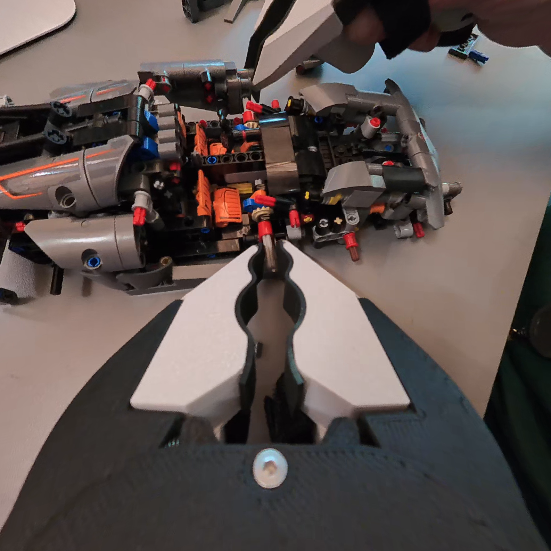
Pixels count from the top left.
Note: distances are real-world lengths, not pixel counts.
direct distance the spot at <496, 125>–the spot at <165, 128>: 24.1 cm.
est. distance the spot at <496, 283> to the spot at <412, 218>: 6.4 cm.
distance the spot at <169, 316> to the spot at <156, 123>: 9.8 cm.
